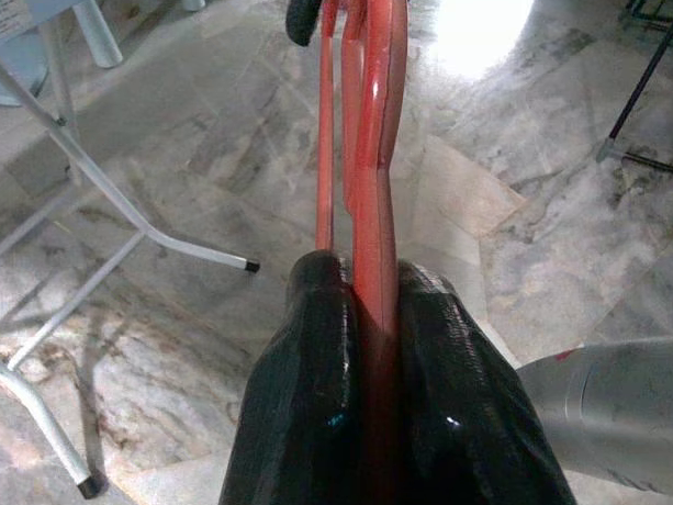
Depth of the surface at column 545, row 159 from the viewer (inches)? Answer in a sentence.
The camera depth at the surface at column 545, row 159 is 48.2 inches.
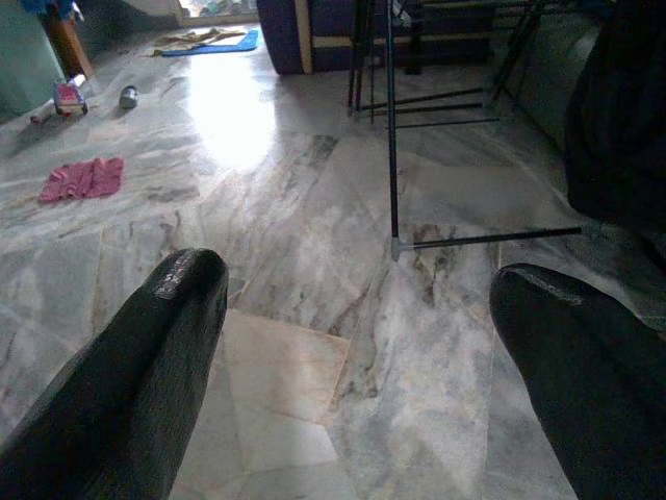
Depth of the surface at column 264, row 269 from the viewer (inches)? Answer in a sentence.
The camera depth at the surface at column 264, row 269 is 44.5 inches.
